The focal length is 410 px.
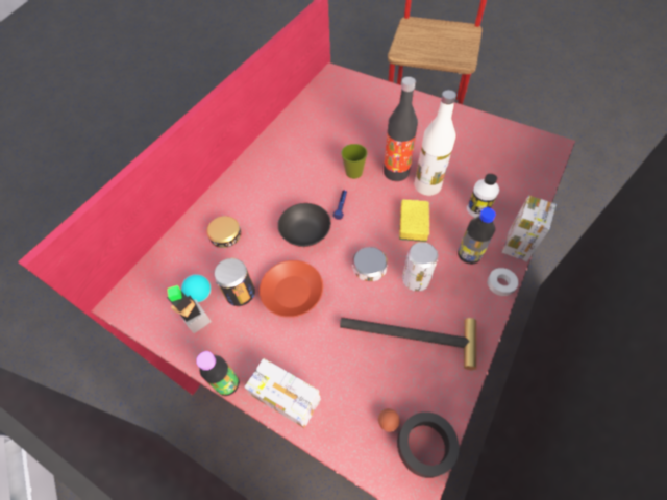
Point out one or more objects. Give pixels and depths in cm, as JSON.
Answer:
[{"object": "box", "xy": [283, 393], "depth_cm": 79.9}, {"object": "ball", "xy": [389, 420], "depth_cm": 79.9}, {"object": "plate", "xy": [291, 289], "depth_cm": 100.5}, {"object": "can", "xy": [235, 281], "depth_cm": 89.9}]

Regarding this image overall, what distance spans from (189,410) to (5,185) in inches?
69.01

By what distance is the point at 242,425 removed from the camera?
1586mm

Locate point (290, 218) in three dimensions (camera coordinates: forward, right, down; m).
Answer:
(1.103, -0.116, -0.085)

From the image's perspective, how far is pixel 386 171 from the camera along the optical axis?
46.36 inches

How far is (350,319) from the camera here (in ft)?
3.071

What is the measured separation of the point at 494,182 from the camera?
1013 mm

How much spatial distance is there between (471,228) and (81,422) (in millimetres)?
942

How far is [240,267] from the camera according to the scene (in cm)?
91.9

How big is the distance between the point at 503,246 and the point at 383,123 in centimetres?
55.4

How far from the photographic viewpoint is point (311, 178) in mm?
1204

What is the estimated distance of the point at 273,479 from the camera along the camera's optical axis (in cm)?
148.3

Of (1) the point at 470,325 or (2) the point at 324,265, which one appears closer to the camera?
(1) the point at 470,325

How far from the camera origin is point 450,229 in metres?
1.090

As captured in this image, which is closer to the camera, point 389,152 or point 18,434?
point 18,434

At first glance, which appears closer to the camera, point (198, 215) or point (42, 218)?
point (198, 215)

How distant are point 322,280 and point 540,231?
510 mm

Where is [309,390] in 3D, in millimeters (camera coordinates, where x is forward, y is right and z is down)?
(801, -48, 272)
